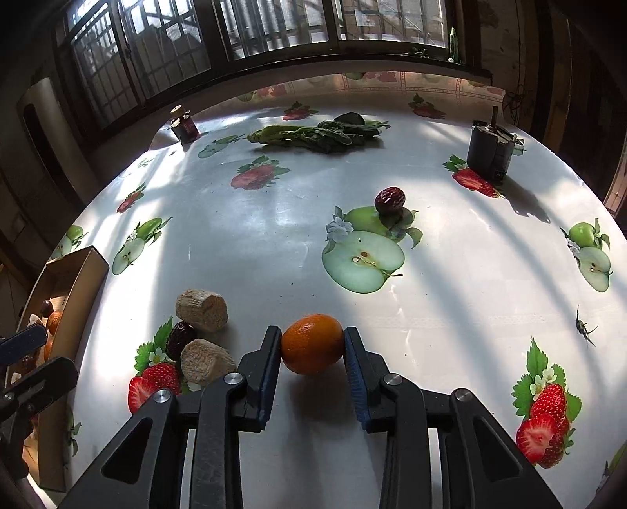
Which sits in front relative to the camera, the surface at (330, 216) or the surface at (393, 249)? Reply in plain English.
The surface at (393, 249), it seems.
Tell me how far into the scene the surface at (283, 276) sits, measured from the camera. [cm] No need to be exact. Reply in plain English.
17 centimeters or so.
Can you measure the surface at (154, 303) to the surface at (283, 276) in cm? No need to be exact. Reply in plain English.
Around 12 centimeters, point to point.
Going by depth from the camera, is the surface at (315, 164) the nearer one relative to the surface at (294, 85)? Yes or no?
Yes.
Camera distance of the surface at (501, 206) in cm? No need to be exact. Reply in plain English.
Roughly 18 centimeters from the viewpoint.
How far does the surface at (154, 303) lie from the point of view of this shot in cm? No need to be exact. Reply in plain English.
It's roughly 18 centimeters from the lens.
